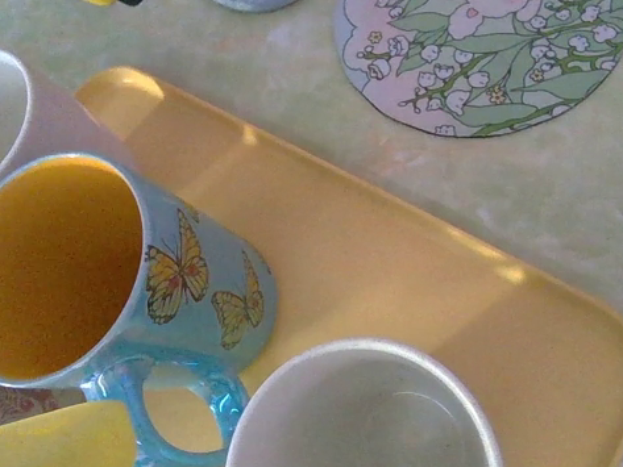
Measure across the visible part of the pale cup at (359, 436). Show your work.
Real size ≈ 7.8 cm
Edges: (233, 436), (494, 436)
Size in pixels = 494 - 233 = 261 px
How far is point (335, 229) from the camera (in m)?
0.283
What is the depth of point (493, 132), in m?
0.284
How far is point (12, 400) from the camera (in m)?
0.230
